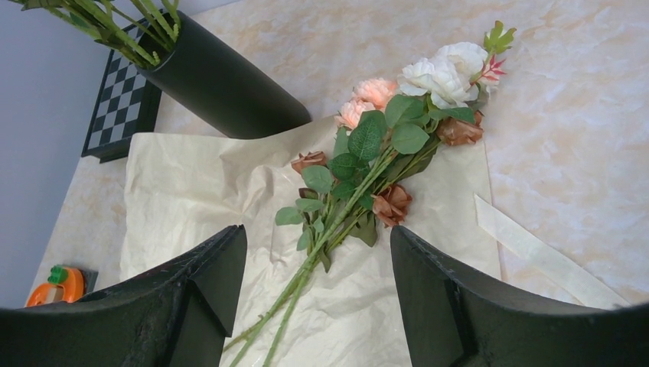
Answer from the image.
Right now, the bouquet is 0.23 metres from the gripper tips.
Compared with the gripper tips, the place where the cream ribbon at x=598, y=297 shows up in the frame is lower.
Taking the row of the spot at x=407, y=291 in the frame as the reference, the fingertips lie above it.
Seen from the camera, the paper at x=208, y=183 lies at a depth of 0.45 metres.
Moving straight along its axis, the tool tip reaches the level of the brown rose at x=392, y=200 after 0.14 metres.
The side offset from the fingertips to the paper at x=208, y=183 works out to 0.15 metres left.
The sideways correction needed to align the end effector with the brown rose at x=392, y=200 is 0.08 metres right.
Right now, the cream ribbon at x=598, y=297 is 0.27 metres from the gripper tips.
